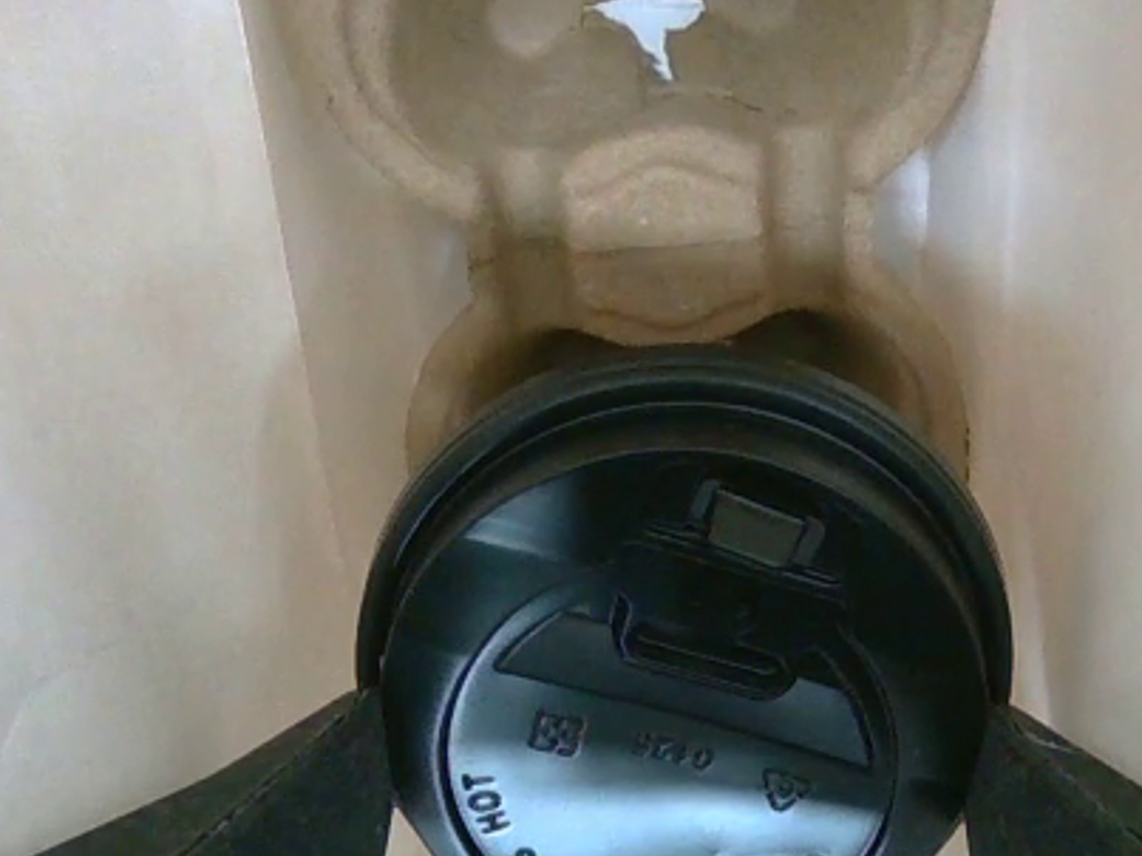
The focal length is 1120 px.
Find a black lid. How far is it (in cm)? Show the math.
Location: (684, 627)
Endpoints: (384, 543), (969, 766)
Size in the image = √((969 - 384)² + (766 - 543)²) = 626 px
Physical size ≈ 7.8 cm
Distance = focal length · physical size / size in the image = 1120 · 7.8 / 626 = 14.0 cm
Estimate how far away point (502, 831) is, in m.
0.141
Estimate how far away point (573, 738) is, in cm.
13.8
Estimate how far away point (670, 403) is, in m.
0.135
